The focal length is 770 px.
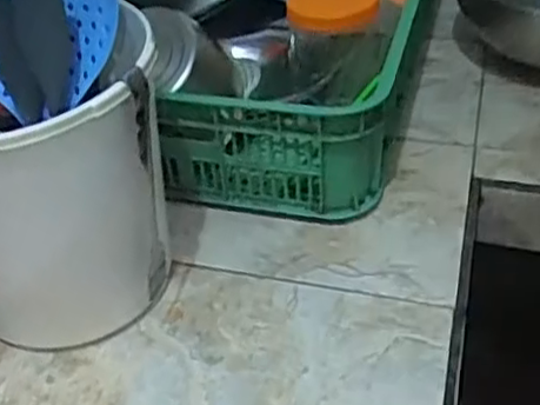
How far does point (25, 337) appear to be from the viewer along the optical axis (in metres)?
0.672

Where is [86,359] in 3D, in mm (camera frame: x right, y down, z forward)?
(-161, 138, 666)

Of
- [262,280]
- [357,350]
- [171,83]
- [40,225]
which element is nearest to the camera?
[40,225]

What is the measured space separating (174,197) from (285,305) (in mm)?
191

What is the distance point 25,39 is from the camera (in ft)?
2.007

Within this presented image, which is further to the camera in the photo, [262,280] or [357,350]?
[262,280]

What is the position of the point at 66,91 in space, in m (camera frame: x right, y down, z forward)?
(-0.172, -0.094, 0.636)

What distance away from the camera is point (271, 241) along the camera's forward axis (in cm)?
76.7

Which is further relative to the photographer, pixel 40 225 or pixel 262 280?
pixel 262 280

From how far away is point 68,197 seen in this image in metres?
0.578

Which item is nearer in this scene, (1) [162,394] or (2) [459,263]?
(1) [162,394]

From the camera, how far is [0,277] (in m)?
0.627

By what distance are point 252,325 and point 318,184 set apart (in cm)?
18.0

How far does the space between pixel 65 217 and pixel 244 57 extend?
375 millimetres

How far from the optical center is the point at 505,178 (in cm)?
85.6

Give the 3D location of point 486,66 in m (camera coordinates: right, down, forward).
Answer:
(0.275, -0.174, 0.998)

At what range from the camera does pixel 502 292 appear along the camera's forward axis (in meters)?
0.924

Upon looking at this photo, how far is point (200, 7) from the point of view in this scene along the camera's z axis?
3.302ft

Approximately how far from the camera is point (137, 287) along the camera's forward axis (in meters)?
0.662

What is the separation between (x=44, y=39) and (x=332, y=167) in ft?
1.008

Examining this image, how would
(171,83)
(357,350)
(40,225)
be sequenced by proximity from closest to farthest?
(40,225), (357,350), (171,83)

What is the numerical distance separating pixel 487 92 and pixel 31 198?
591 millimetres

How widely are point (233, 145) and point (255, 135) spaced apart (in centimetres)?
3.0
